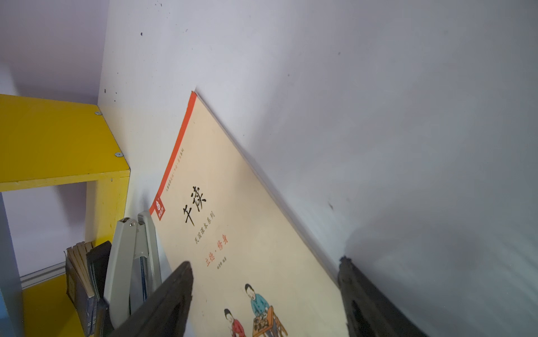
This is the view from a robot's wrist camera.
How far sideways, vertically and forward or back is the large cream book at pixel (264, 289) from the tool tip in cm? No need to be exact.
Left by 0 cm / down by 4 cm / forward by 1 cm.
